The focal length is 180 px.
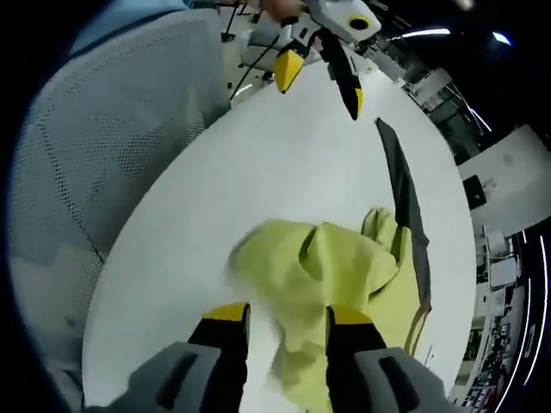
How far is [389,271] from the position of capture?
0.601ft

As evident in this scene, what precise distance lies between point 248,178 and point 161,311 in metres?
0.158

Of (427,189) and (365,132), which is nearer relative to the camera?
(365,132)

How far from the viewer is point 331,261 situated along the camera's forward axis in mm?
161

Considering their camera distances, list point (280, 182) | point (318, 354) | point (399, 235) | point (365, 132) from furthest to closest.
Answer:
point (365, 132) > point (399, 235) > point (280, 182) > point (318, 354)

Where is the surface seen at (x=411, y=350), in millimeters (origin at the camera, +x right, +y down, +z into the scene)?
(222, 229, 200)

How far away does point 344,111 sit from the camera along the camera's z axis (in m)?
0.320

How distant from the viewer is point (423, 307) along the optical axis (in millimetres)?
233

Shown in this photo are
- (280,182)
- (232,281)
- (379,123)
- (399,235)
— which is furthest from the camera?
(379,123)

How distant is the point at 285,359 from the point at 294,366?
0.012m

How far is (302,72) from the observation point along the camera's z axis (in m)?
0.327

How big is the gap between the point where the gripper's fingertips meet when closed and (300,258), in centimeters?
3.8

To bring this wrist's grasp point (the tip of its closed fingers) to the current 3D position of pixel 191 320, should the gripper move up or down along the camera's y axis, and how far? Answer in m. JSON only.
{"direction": "down", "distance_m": 0.030}

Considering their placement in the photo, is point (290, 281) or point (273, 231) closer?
point (290, 281)

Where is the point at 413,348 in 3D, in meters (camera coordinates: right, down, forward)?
(0.233, 0.231, 0.205)

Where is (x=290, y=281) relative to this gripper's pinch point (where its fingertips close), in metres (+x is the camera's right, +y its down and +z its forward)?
(-0.008, -0.011, 0.000)

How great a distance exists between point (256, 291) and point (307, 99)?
1.073 ft

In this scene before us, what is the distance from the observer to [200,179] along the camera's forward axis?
16.6cm

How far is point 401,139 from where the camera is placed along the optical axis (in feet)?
1.340

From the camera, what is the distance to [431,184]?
414 millimetres

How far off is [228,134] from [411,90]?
5786 millimetres

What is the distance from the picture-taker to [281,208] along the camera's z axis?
0.190 metres

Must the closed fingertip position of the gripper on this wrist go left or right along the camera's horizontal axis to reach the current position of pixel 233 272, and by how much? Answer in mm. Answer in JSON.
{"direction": "left", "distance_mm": 57}

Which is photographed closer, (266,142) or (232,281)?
(232,281)

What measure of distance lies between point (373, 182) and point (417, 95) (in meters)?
5.718

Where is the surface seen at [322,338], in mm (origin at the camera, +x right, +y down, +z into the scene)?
(28, 89, 115)

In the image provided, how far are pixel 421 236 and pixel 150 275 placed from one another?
422 mm
